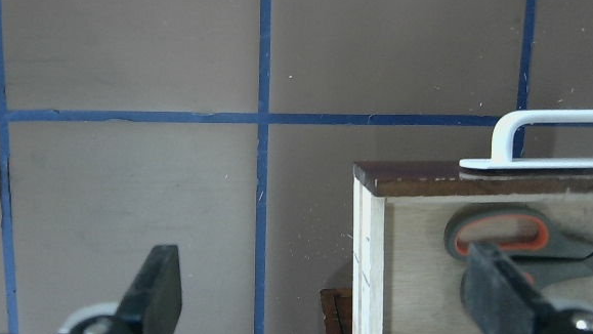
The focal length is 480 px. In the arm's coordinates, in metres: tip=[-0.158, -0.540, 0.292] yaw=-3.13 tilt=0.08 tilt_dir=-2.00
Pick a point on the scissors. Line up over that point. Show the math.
Scissors: pixel (550, 256)
Where the gripper would land: (297, 133)
Error right in the picture ≈ 0.167 m
Error up in the picture ≈ -0.070 m
Picture right, in the arm's axes = (cos(yaw), sin(yaw)) = (cos(-3.13), sin(-3.13)) = (-1.000, -0.012)
Picture up, in the arm's axes = (-sin(yaw), cos(yaw)) = (0.012, -1.000)
Move = error right × picture right + error up × picture up = 0.167 × (-1.000, -0.012) + (-0.070) × (0.012, -1.000) = (-0.168, 0.068) m
New position = tip + move = (-0.158, -0.540) + (-0.168, 0.068) = (-0.326, -0.472) m
Length of the move = √((-0.168)² + 0.068²) = 0.181 m
Lined up to begin with (within 0.02 m)? 0.181 ≥ 0.02, so no
